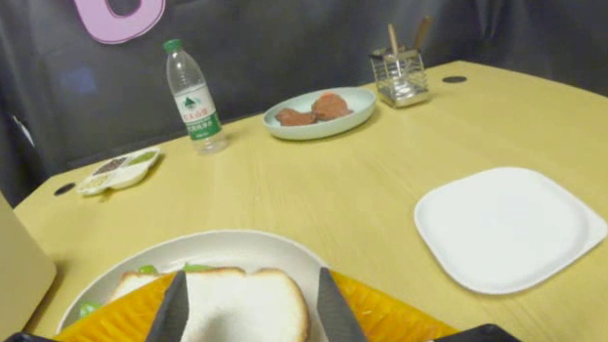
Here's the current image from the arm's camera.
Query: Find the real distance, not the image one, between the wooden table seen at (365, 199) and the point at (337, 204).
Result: 0.030 metres.
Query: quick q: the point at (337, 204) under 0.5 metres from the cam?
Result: Yes.
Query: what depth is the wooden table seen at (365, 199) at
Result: 0.334 metres.
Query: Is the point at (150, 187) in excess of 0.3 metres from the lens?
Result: Yes.
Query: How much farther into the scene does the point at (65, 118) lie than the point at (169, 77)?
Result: 0.270 metres.
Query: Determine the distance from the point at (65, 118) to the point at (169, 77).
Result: 0.572 metres.
